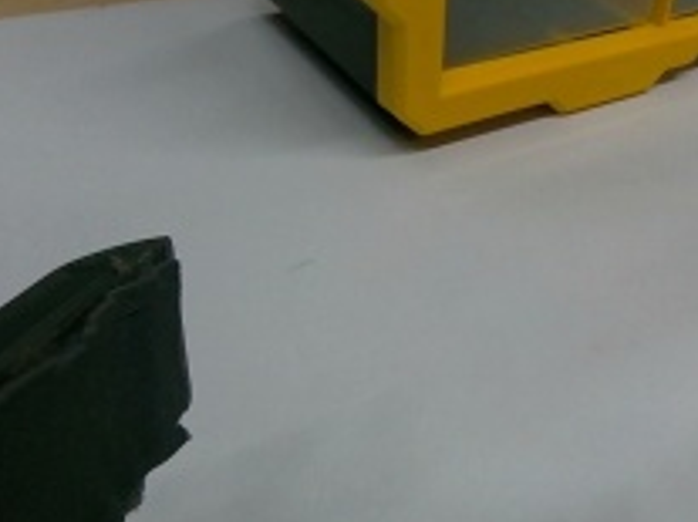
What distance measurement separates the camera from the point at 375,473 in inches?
6.77

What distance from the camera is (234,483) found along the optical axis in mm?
172

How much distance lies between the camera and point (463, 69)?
26.8 centimetres

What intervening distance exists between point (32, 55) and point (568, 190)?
234 mm

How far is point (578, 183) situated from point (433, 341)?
0.095 meters

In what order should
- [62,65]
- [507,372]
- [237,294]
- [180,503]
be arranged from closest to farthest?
[180,503] → [507,372] → [237,294] → [62,65]

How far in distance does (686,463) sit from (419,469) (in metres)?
0.065

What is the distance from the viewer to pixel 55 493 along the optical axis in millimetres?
72

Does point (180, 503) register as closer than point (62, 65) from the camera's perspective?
Yes

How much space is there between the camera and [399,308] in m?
0.212

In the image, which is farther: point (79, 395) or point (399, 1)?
point (399, 1)

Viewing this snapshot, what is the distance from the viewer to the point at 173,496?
0.560 ft

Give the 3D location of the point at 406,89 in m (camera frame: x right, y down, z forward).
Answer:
(0.020, -0.059, 0.249)

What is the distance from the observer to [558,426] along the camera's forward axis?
178mm

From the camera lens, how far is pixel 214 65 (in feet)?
1.072

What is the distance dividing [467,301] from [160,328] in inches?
5.37

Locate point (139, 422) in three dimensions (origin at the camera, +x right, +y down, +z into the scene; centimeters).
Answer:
(-2.2, 1.8, 8.5)

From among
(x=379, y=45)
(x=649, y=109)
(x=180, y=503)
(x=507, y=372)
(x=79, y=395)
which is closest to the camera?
(x=79, y=395)

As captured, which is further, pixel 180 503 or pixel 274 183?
pixel 274 183

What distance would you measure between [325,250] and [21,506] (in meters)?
0.168

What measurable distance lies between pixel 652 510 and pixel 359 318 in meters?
0.092

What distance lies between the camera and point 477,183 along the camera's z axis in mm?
257

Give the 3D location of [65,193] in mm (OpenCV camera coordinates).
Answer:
(-91, -22, 258)
